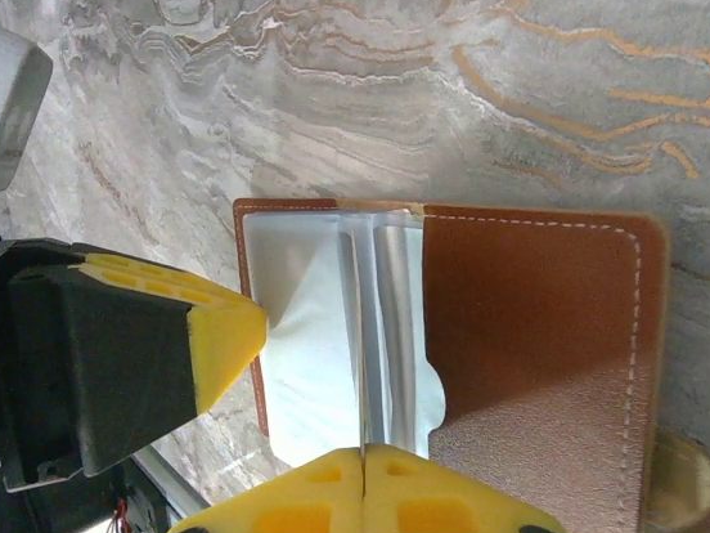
The spot at (x=401, y=261) and the spot at (x=265, y=124): which of them is farther from the lens?
=> The spot at (x=265, y=124).
The spot at (x=275, y=474) and the spot at (x=439, y=130): which of them is farther from the lens?
=> The spot at (x=275, y=474).
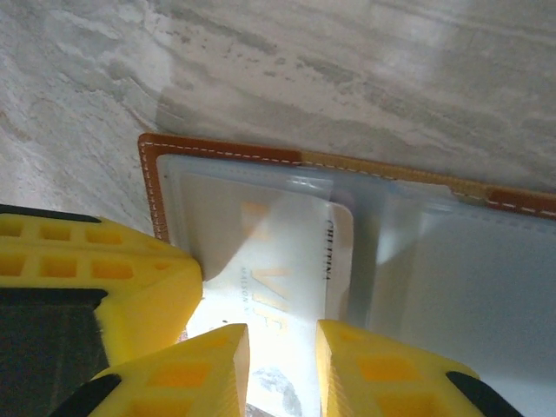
The spot at (x=477, y=238) and the spot at (x=232, y=229): which of them is farther from the lens?
=> The spot at (x=232, y=229).
The spot at (x=476, y=231) and the spot at (x=10, y=161): which of them is farther from the lens?
=> The spot at (x=10, y=161).
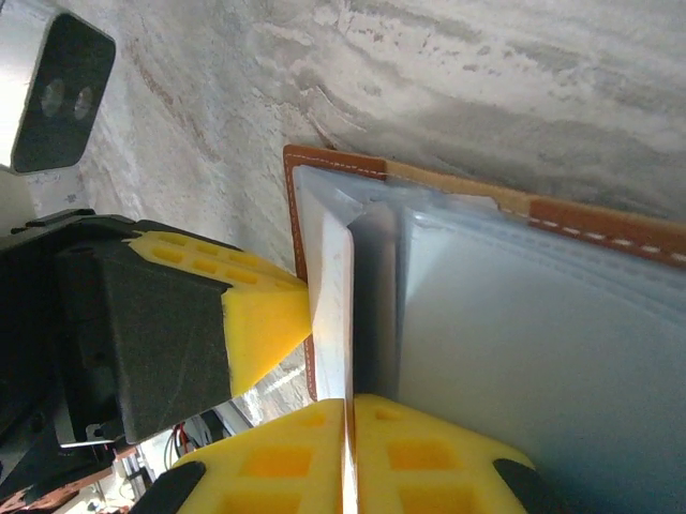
The spot at (x=113, y=235) and the spot at (x=364, y=76): which of them is farther from the lens?
=> The spot at (x=113, y=235).
The spot at (x=285, y=198) and the spot at (x=142, y=62): which of them is farther from the lens?
=> The spot at (x=142, y=62).
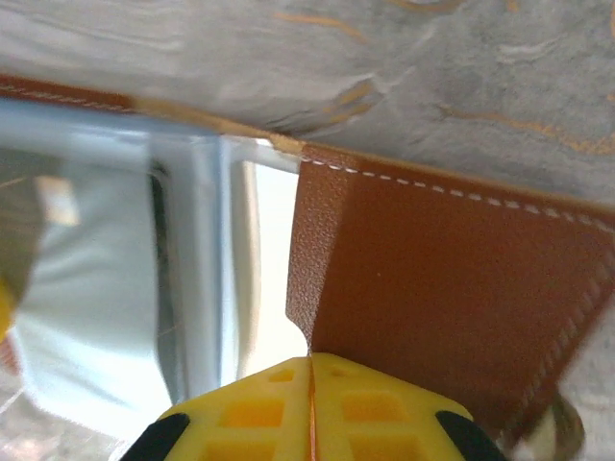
The spot at (x=89, y=292) and the spot at (x=504, y=103): which of them is farther from the lens?
=> The spot at (x=89, y=292).
